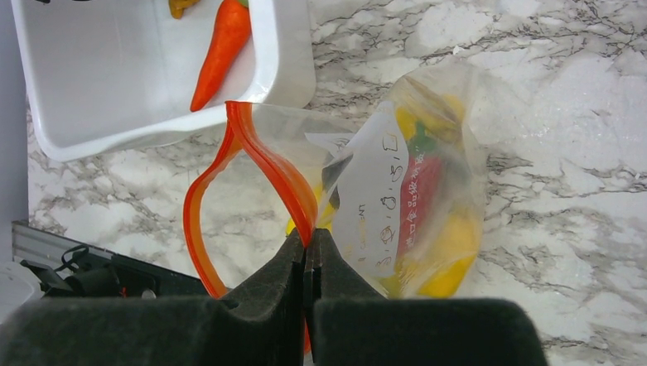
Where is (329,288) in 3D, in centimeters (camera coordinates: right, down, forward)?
(0.1, 2.4, 8.2)

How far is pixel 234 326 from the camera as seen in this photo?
35mm

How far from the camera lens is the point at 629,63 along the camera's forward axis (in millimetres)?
294

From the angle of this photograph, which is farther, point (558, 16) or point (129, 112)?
point (129, 112)

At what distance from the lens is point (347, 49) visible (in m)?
0.393

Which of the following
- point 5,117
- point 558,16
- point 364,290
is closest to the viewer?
point 364,290

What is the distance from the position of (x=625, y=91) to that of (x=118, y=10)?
58.8cm

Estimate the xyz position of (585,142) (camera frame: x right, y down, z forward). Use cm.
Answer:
(23.0, -3.6, 31.0)

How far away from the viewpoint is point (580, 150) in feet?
1.022

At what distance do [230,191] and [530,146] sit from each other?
1.139 feet

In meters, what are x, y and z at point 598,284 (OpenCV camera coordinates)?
(0.246, 0.091, 0.312)

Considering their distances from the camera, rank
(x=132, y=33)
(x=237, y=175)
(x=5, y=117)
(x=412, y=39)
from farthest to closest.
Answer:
(x=5, y=117)
(x=132, y=33)
(x=237, y=175)
(x=412, y=39)

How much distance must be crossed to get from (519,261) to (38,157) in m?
0.771

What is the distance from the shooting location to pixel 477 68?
341mm

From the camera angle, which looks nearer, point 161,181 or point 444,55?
point 444,55

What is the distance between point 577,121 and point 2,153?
2.885 feet

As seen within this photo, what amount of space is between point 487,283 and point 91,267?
0.600m

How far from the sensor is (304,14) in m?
0.397

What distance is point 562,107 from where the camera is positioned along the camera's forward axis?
31.5 cm

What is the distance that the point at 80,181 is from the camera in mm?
599

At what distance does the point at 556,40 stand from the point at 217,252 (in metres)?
0.449

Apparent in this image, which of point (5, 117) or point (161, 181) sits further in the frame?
point (5, 117)

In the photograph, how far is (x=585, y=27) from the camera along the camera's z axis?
0.304m
